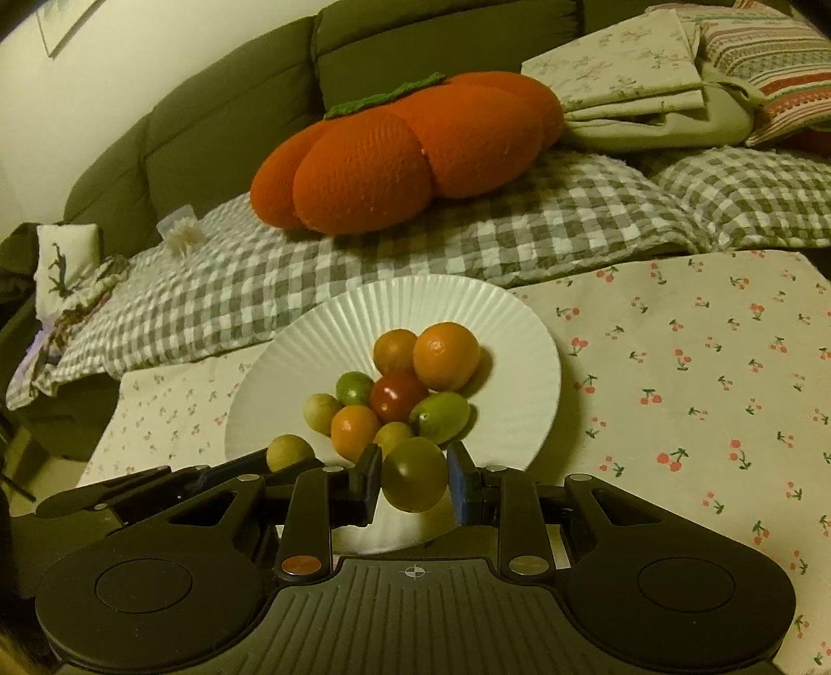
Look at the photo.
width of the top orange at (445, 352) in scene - 3.7 centimeters.
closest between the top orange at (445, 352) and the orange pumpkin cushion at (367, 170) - The top orange.
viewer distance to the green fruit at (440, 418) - 20.0 centimeters.
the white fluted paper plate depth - 28.5 centimeters.
